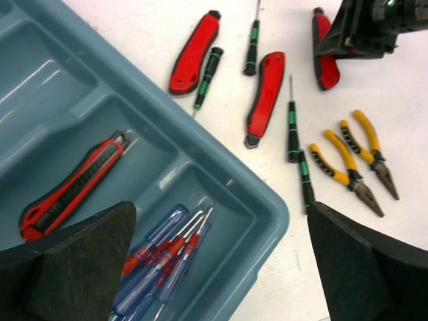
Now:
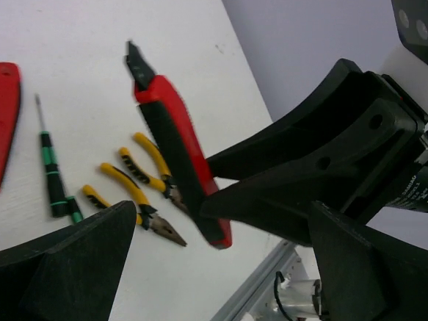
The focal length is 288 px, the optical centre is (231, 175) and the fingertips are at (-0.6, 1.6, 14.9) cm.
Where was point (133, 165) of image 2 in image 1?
[349, 136]
